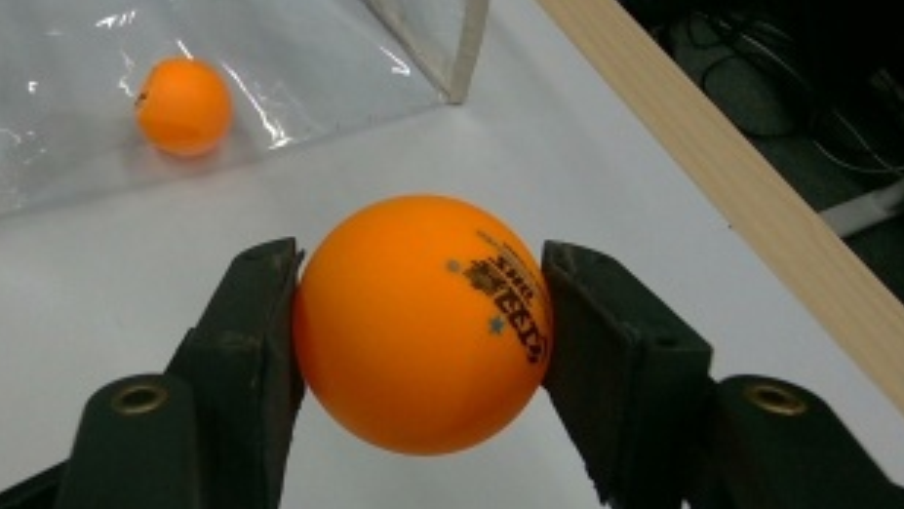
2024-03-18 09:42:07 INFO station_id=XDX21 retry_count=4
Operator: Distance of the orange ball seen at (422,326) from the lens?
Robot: 0.08 m.
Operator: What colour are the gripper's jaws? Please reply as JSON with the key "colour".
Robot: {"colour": "black"}
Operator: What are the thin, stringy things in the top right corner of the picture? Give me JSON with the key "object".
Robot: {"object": "cables"}
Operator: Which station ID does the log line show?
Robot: The log line shows the station ID XDX21.
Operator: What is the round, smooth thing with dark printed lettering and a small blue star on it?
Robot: An orange table tennis ball
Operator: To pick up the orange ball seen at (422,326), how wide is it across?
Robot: 0.04 m.
